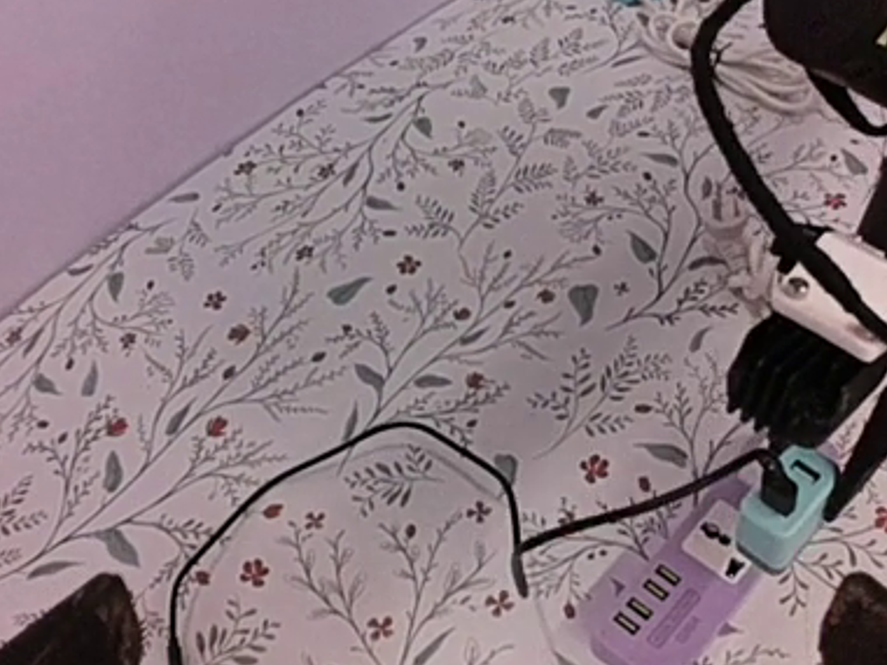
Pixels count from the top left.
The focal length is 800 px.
Would nudging the purple power strip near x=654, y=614 a little to the right in the camera's view make the gap between the purple power strip and the gripper larger or smaller? Return JSON. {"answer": "larger"}
If this photo were rotated 360 degrees, which side would the plug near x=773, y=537 be on, right or left? Return JSON. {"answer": "right"}
From the camera's view, which way, right or left, would the plug need to slide to meet the gripper? Return JSON. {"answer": "left"}
If a spotlight crossed the photo starting at the right edge, would it light the purple power strip before or after lighting the centre? Return JSON. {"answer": "before"}
